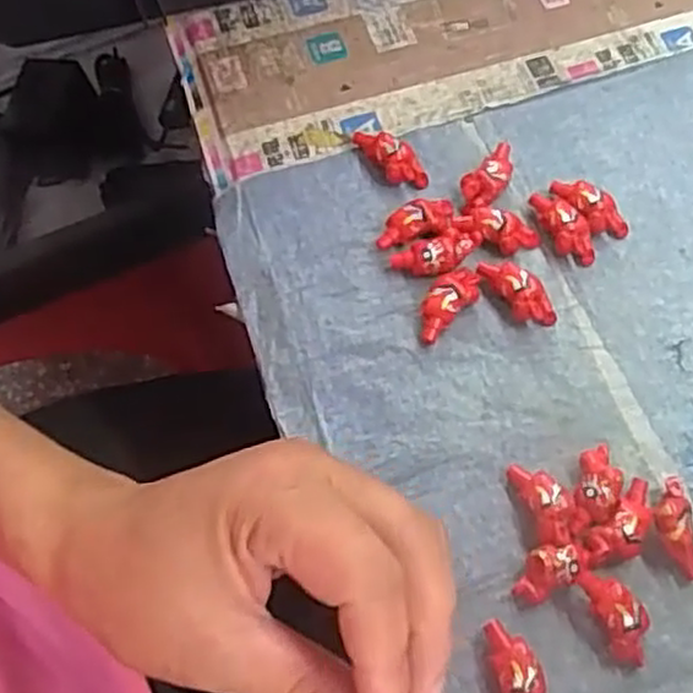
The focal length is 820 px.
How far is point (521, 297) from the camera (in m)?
0.37
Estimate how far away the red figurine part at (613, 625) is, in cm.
31.3
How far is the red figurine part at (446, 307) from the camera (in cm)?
37.1
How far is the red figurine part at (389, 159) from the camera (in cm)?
40.9
